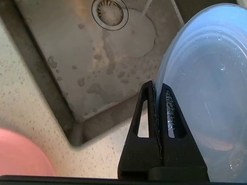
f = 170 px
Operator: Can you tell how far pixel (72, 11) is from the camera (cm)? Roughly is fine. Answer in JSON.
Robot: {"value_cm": 51}
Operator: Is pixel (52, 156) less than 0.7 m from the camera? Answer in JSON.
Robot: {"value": true}
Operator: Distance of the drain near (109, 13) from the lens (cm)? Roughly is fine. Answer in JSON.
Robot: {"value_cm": 54}
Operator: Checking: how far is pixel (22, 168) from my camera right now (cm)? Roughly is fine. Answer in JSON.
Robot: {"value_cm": 24}
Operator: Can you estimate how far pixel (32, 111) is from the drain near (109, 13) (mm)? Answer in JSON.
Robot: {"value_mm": 403}
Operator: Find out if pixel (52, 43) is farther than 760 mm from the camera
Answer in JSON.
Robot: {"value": false}
